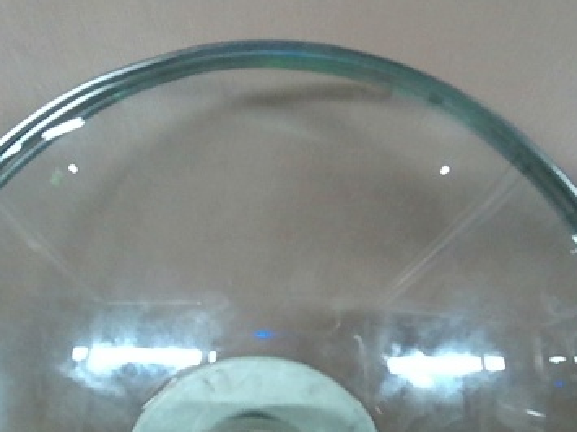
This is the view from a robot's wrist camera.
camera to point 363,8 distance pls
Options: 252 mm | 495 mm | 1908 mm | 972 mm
252 mm
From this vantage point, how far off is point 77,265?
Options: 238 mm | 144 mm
238 mm
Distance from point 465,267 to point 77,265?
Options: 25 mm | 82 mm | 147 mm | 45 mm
147 mm
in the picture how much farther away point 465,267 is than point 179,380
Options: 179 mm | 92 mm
92 mm
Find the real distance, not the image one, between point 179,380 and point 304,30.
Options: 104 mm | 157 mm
157 mm
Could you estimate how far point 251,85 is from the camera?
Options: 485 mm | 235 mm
235 mm
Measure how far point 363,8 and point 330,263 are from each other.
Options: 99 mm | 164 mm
99 mm
